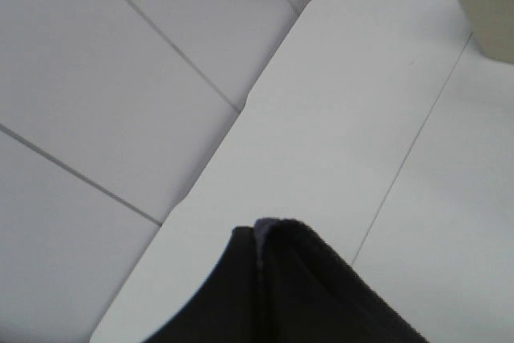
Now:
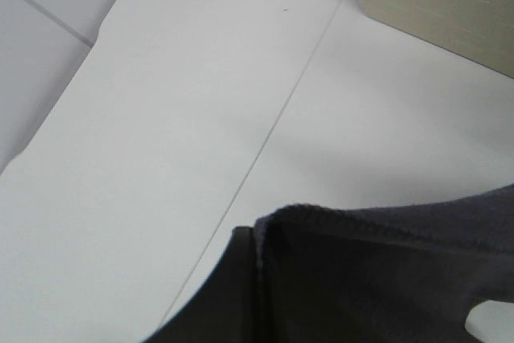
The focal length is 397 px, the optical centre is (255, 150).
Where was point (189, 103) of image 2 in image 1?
[329, 142]
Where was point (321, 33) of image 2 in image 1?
[448, 76]
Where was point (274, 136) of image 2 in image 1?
[413, 159]
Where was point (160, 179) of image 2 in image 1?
[309, 202]
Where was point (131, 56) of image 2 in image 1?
[276, 114]
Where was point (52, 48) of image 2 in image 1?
[212, 112]
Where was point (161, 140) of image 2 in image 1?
[307, 171]
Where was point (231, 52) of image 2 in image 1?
[365, 100]
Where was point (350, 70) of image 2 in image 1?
[480, 100]
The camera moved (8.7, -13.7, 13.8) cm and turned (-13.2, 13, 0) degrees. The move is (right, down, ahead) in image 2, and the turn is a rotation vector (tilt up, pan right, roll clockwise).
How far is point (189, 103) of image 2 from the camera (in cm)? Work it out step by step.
Same point in image 1: (329, 142)
Lens distortion: small
Without the rotation = (329, 142) rotated by (13.2, -13, 0) degrees = (239, 49)
Parallax in y = 49 - 103 = -54 px
Pixels from centre = 49 - 150 = -101 px
Depth = (focal length × move down - pixels from centre × move ahead) / parallax = (397 × (-13.7) - (-101) × 13.8) / (-54) = (-5438.9 - (-1393.8)) / (-54) = -4045.1 / (-54) = 74.9 cm
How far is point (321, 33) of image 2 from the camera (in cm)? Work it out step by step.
Same point in image 1: (448, 76)
Lens distortion: small
Without the rotation = (448, 76) rotated by (13.2, -13, 0) degrees = (355, -15)
Parallax in y = -15 - 33 = -48 px
Pixels from centre = -15 - 150 = -165 px
Depth = (focal length × move down - pixels from centre × move ahead) / parallax = (397 × (-13.7) - (-165) × 13.8) / (-48) = (-5438.9 - (-2277)) / (-48) = -3161.9 / (-48) = 65.9 cm
